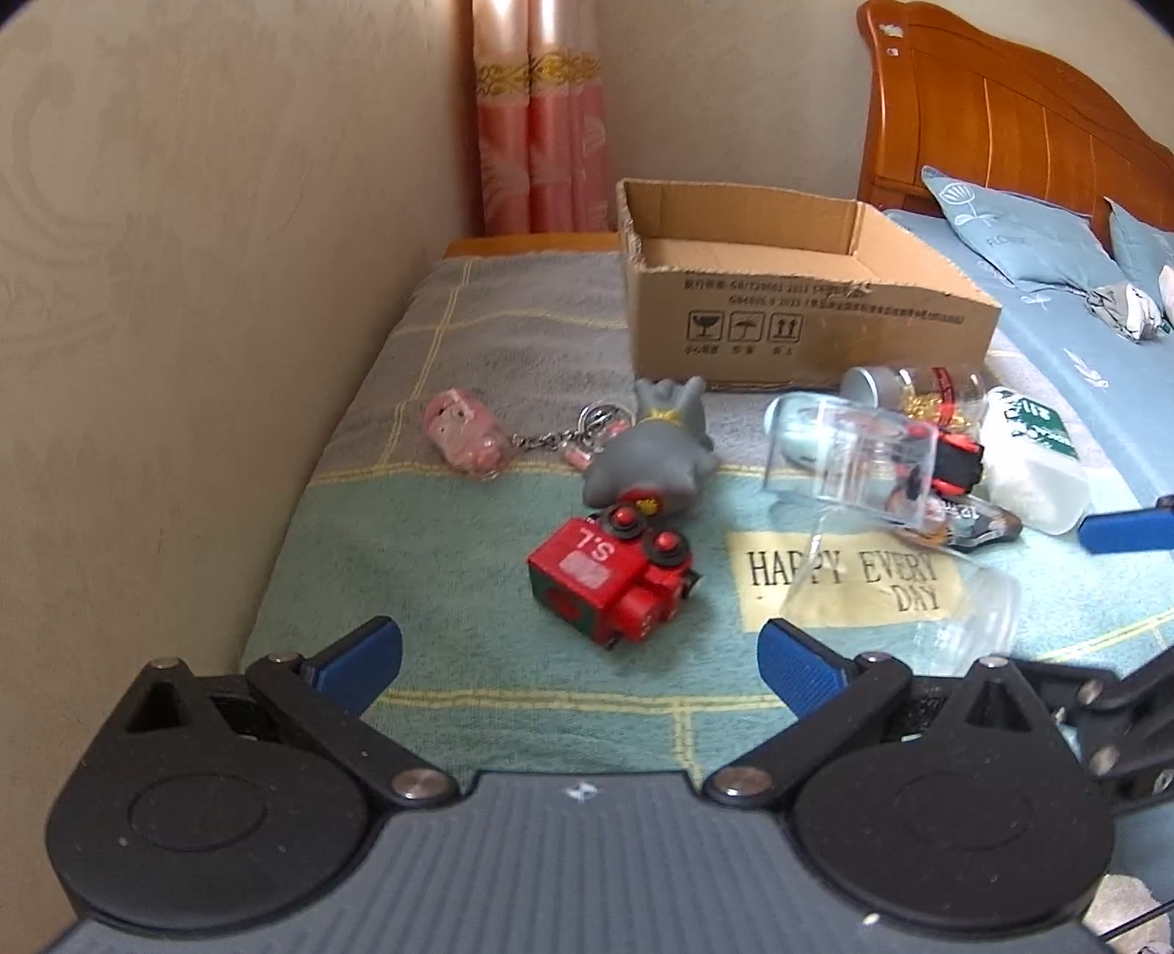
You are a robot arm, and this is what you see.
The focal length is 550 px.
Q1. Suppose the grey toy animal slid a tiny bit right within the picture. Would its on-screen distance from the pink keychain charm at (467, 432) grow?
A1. yes

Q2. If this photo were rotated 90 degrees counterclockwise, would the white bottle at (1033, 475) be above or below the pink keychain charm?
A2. above

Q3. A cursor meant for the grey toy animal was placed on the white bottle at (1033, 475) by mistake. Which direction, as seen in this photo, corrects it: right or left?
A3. left

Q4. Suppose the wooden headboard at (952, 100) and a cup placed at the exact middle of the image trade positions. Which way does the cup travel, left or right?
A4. right

